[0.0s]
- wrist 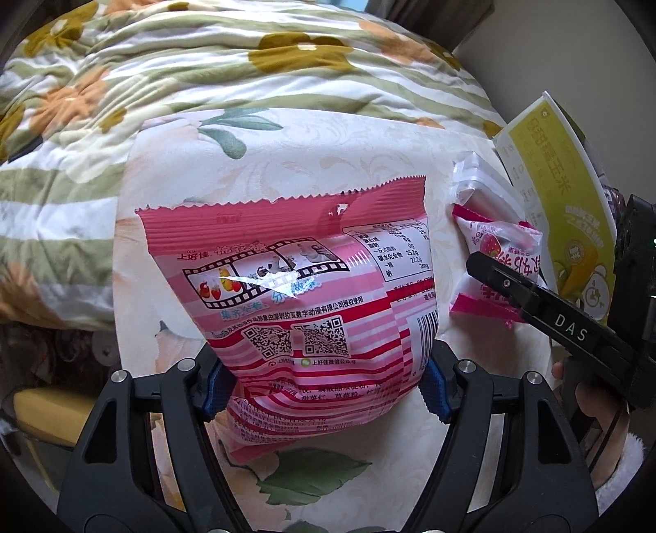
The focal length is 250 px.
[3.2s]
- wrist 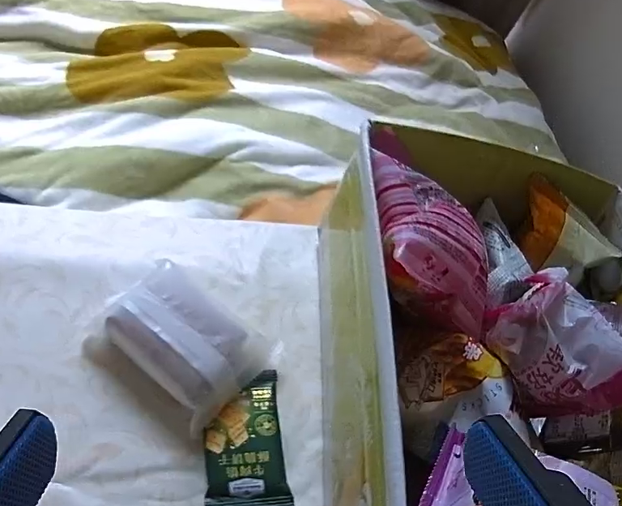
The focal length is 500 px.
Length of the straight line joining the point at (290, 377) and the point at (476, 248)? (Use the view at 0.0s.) Best guess: 17.7 centimetres.
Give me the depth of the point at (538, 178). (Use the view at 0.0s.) 22.6 centimetres or so.
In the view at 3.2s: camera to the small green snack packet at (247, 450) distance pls Roughly 28.9 centimetres.
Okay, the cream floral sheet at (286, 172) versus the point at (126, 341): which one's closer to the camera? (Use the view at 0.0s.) The point at (126, 341), I think.
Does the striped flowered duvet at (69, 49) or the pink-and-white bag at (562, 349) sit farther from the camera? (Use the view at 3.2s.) The more distant is the striped flowered duvet.
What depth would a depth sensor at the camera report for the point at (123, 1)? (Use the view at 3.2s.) The point at (123, 1) sits about 76.8 centimetres away.
